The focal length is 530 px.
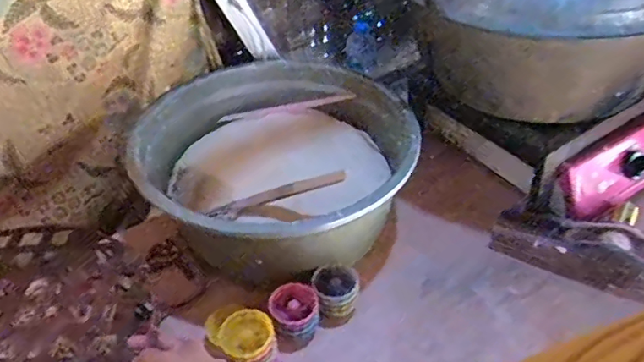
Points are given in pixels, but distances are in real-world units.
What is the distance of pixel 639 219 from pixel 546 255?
171 millimetres

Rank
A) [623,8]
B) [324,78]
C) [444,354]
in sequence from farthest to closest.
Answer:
[324,78] > [444,354] > [623,8]

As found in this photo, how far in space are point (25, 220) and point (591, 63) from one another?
2.849 feet

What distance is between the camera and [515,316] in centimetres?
72.6

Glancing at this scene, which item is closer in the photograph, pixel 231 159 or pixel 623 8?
pixel 623 8

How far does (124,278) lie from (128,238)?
0.185 metres

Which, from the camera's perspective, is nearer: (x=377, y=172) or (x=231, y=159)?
(x=377, y=172)

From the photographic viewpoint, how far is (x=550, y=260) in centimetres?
77.3

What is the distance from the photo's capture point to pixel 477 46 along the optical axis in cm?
73.7

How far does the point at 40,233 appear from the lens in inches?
29.44

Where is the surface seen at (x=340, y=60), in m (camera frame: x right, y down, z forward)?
(0.041, -0.275, 1.212)

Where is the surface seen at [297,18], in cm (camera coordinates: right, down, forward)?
(-5.2, -34.1, 111.3)

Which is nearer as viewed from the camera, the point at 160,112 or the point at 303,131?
the point at 160,112

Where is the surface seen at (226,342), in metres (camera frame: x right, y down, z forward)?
(-0.114, 0.192, 0.635)

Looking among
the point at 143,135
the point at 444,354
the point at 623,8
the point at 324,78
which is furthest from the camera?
the point at 324,78

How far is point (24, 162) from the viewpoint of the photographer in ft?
2.607

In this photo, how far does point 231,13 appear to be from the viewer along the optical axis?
0.895 metres

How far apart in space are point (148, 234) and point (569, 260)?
678 mm

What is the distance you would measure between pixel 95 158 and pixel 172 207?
258mm

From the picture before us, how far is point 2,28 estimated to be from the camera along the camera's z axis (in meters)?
0.703

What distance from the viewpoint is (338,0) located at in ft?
3.784

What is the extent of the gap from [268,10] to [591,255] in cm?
74.0

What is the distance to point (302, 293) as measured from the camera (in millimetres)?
714
